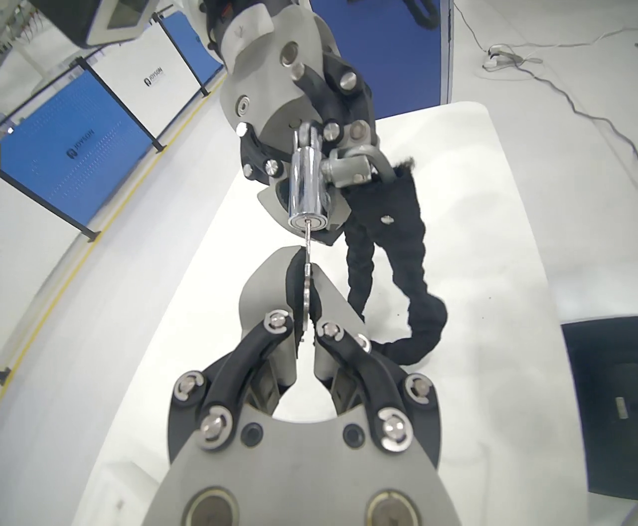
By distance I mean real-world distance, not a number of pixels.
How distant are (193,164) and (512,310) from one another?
9.306 ft

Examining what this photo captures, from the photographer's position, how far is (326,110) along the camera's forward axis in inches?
4.63

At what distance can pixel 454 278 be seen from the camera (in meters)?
0.30

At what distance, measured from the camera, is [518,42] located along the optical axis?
5.061 feet

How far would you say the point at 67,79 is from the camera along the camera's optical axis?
6.877 ft

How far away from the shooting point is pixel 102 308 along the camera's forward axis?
5.512ft

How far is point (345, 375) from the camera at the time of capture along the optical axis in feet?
0.26

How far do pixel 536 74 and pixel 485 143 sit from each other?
1740 millimetres

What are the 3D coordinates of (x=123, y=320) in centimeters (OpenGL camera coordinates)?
(-118.9, -34.8, -151.6)

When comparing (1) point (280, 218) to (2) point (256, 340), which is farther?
(1) point (280, 218)

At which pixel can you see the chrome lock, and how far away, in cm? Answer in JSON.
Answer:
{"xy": [307, 188], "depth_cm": 10.8}

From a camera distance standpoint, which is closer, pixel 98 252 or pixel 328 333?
pixel 328 333

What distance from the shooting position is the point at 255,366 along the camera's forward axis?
0.253ft

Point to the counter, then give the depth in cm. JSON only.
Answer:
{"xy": [473, 198], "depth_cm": 35.2}

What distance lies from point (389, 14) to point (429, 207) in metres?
0.77

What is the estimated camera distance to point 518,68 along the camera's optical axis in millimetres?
1395

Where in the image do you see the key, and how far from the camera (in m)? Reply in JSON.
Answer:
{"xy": [308, 270], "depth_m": 0.118}

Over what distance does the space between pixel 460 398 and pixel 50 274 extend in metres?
3.11

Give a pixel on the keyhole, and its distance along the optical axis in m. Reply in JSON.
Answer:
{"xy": [307, 219], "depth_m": 0.112}

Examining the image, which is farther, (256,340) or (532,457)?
(532,457)

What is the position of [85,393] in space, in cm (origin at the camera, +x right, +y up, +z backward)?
(-127.9, -74.2, -129.7)
